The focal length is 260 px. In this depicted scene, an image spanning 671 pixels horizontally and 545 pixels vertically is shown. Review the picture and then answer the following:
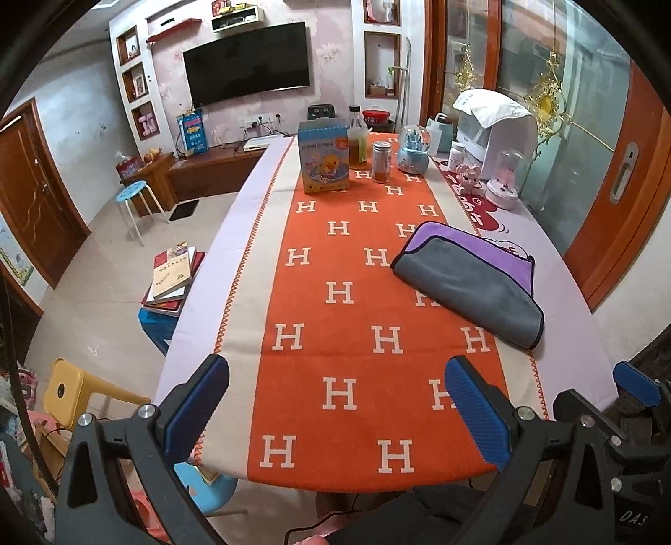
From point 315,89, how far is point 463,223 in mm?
2004

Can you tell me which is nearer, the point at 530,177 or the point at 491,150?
the point at 491,150

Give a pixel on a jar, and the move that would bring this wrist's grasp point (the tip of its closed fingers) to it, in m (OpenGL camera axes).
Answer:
(382, 162), offset (0.129, 0.360, -0.496)

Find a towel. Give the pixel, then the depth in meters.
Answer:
[470,281], 0.426 meters

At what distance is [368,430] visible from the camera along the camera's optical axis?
0.292 meters

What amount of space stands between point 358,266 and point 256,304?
0.639 ft

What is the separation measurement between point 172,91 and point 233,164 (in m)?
1.119

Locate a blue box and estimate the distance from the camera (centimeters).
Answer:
(325, 157), 57.5 centimeters

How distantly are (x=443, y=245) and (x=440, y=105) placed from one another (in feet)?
4.724

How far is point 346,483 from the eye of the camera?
0.813ft

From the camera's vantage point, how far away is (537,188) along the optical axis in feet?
2.228

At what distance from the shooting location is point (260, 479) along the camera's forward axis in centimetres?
25.2

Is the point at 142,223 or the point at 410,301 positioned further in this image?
the point at 142,223

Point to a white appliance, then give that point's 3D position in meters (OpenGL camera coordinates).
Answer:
[495, 126], at (0.471, 0.460, -0.538)

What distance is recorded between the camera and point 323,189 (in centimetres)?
64.4

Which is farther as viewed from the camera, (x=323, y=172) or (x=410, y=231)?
(x=323, y=172)

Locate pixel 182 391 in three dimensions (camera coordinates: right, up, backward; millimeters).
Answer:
(-55, -39, -76)

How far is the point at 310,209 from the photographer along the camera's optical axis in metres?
0.600

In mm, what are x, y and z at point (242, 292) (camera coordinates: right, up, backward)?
(-166, -15, -447)

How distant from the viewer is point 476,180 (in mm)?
619

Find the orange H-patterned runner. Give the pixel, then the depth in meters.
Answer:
(348, 319), 0.403 meters

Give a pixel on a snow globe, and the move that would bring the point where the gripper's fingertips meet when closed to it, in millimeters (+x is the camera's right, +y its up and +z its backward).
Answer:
(413, 151), offset (234, 423, -530)

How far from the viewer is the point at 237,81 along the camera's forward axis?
5.257 feet
